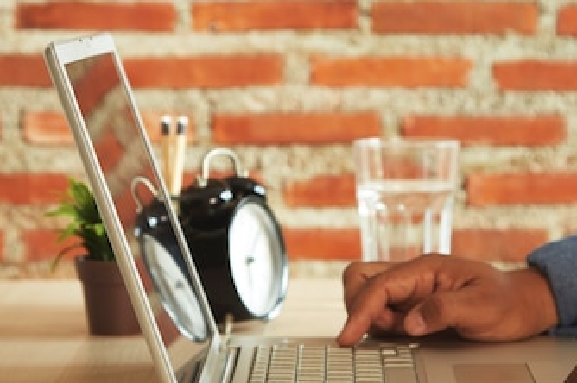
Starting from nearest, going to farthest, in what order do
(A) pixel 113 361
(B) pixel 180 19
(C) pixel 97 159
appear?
(C) pixel 97 159 < (A) pixel 113 361 < (B) pixel 180 19

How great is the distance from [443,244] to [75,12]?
0.79 meters

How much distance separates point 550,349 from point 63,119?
1056 mm

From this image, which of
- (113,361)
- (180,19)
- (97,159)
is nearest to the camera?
(97,159)

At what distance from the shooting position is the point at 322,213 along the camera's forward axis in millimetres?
2022

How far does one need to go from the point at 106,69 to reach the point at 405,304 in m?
0.33

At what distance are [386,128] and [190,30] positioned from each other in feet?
1.06

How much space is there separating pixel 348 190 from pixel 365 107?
126 mm

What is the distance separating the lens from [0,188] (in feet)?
6.64

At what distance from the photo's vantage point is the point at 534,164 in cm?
201

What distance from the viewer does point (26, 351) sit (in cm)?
125

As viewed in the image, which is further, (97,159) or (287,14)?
(287,14)

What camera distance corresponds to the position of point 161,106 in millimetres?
1997

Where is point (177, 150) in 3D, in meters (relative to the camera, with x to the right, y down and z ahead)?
(-0.12, -0.04, 1.43)

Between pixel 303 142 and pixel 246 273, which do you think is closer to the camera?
pixel 246 273

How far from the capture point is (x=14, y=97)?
200 centimetres

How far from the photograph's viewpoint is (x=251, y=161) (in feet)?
6.60

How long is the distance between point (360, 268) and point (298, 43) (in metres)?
0.81

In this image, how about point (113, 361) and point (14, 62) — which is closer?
point (113, 361)

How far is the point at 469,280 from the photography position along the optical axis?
121cm

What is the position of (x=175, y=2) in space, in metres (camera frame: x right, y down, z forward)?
(-0.17, -0.28, 1.99)

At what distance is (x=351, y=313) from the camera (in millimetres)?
1161

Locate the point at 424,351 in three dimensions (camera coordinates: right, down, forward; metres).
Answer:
(0.11, 0.14, 1.14)
